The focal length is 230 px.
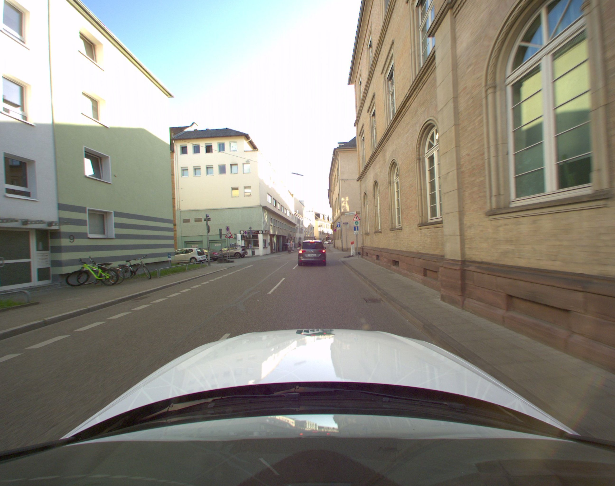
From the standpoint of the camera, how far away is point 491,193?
384 centimetres

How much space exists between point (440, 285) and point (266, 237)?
2979 centimetres

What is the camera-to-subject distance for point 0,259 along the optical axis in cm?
773

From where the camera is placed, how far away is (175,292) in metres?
8.38

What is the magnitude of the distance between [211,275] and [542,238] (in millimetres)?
13293

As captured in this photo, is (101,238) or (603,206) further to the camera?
(101,238)

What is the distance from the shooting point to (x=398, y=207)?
31.0 feet

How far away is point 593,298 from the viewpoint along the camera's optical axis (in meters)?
2.46

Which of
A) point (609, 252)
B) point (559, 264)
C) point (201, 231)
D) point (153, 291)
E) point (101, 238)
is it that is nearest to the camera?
point (609, 252)

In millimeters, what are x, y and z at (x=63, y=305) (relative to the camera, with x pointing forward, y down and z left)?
(6556, 1797, 7076)

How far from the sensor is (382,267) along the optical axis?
11184mm

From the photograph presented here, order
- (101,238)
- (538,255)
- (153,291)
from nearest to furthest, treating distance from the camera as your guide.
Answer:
(538,255) < (153,291) < (101,238)

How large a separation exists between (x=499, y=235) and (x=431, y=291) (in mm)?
2688

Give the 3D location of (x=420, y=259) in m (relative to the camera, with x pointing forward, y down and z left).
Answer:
(7.05, 0.55, -3.33)

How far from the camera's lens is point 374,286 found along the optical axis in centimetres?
722

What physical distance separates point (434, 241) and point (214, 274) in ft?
36.4

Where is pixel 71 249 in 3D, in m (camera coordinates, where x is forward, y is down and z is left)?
(9.59, 0.31, 10.01)

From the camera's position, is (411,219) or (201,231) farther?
(201,231)

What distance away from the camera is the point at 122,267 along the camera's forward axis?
393 inches

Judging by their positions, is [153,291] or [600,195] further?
[153,291]

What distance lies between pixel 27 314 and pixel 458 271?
10.1 m

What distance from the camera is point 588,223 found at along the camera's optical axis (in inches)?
100

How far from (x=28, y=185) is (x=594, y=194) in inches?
597
